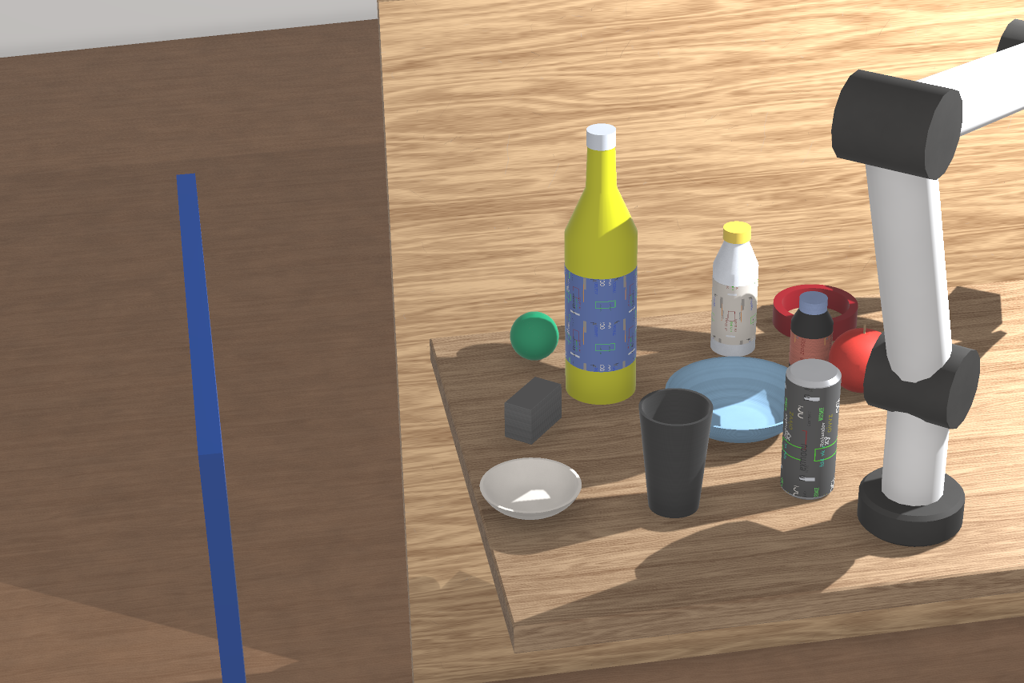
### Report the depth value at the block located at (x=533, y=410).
2.13 meters.

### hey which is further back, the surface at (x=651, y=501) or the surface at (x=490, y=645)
The surface at (x=490, y=645).

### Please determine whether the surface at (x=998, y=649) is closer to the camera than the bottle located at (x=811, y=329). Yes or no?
No.

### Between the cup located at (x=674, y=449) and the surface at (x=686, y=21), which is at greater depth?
The surface at (x=686, y=21).

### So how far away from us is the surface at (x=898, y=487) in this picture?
1.97 meters.

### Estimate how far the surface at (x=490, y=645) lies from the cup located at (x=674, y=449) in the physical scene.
1.02 meters.

